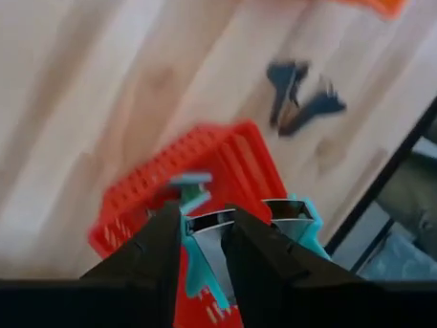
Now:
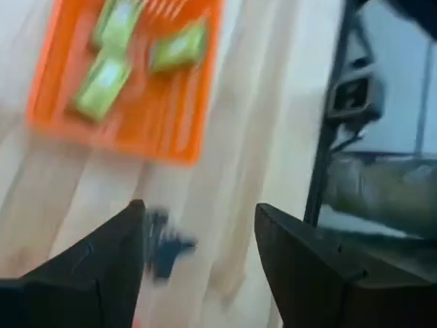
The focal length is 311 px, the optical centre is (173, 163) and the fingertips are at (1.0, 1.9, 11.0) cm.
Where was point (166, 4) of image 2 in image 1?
out of view
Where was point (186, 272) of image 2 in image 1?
[303, 137]
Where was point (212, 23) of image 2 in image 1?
out of view
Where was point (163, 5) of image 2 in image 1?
out of view
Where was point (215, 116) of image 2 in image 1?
out of view
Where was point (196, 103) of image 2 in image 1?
out of view
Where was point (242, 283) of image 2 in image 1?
[341, 161]
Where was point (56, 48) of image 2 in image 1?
out of view
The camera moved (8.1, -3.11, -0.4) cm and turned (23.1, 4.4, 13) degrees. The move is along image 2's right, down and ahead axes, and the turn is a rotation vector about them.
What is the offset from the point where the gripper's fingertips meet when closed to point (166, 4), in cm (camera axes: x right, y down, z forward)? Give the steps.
In image 1: out of view, so can't triangulate
Depth by eye ≈ 26.7 cm
Right of the camera = (x − centre x) × depth ÷ focal length = (166 − 173) × 26.7 ÷ 311 = -0.6 cm
Down from the camera = (y − centre y) × depth ÷ focal length = (4 − 163) × 26.7 ÷ 311 = -13.7 cm
From the fingertips = (right, down, depth) − fingertips = (-0.6, -13.7, 26.7) − (1.0, 1.9, 11.0) = (-1.6, -15.6, 15.7) cm
Between the fingers? no
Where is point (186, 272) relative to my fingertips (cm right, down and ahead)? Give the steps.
In image 1: (303, 137)
Lens distortion: small
With the camera's turn undone = (303, 137) rotated by (-23.1, -4.4, -13) degrees = (284, 237)
Disparity in x = 284 − 186 = 98 px
Pixels from centre = 284 − 173 = 111 px
Depth = (focal length × move right − pixels from centre × move ahead) ÷ disparity = (311 × 8.1 − 111 × (-0.4)) ÷ 98 = (2519.1 − (-44.4)) ÷ 98 = 2563.5 ÷ 98 = 26.2 cm
Right of the camera = (x − centre x) × depth ÷ focal length = (186 − 173) × 26.2 ÷ 311 = 1.1 cm
Down from the camera = (y − centre y) × depth ÷ focal length = (272 − 163) × 26.2 ÷ 311 = 9.2 cm
From the fingertips = (right, down, depth) − fingertips = (1.1, 9.2, 26.2) − (1.0, 1.9, 11.0) = (0.1, 7.3, 15.2) cm
Between the fingers? no
